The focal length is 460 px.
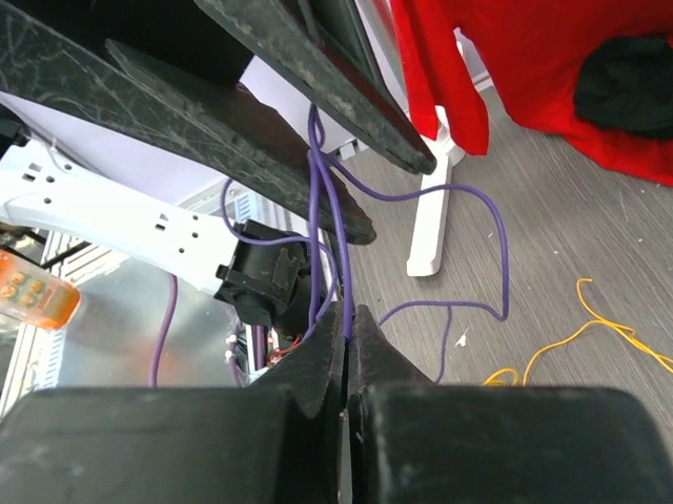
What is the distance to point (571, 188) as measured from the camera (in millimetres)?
467

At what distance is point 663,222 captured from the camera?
1.334ft

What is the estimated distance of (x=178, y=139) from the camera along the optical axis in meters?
0.108

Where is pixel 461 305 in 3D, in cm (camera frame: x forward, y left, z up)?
(45.9, -12.8, -5.4)

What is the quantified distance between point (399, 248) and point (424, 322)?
0.103 meters

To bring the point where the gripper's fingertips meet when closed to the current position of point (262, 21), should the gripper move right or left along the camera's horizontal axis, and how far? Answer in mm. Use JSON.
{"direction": "left", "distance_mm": 18}

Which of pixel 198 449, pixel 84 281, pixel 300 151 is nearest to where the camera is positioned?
pixel 198 449

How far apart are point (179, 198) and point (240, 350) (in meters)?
0.341

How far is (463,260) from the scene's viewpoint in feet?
1.587

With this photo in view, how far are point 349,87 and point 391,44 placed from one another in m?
0.386

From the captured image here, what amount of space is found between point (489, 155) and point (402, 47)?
23.1cm

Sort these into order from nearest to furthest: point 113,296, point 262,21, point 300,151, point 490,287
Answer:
point 262,21, point 300,151, point 490,287, point 113,296

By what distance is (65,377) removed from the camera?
69.5 centimetres

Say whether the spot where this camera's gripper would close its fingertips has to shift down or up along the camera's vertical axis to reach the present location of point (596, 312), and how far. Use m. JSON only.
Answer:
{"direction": "down", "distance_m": 0.034}

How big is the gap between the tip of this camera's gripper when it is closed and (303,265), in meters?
0.379

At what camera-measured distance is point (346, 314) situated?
0.405ft

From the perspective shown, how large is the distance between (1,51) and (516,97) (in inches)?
18.40

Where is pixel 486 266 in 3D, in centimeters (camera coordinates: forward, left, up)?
(46.8, -15.7, -1.5)

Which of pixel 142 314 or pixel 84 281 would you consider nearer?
pixel 142 314

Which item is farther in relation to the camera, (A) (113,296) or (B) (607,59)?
(A) (113,296)

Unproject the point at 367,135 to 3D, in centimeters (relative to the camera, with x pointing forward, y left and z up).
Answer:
(10.3, -0.7, 2.6)

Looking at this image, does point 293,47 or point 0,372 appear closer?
point 293,47

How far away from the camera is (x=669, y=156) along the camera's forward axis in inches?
16.59

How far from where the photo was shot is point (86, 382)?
2.188ft

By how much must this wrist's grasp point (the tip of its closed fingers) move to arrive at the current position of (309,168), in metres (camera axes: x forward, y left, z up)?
(-0.031, 0.010, 0.041)

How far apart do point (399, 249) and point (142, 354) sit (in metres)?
0.390

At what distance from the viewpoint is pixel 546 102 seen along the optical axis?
0.487 metres
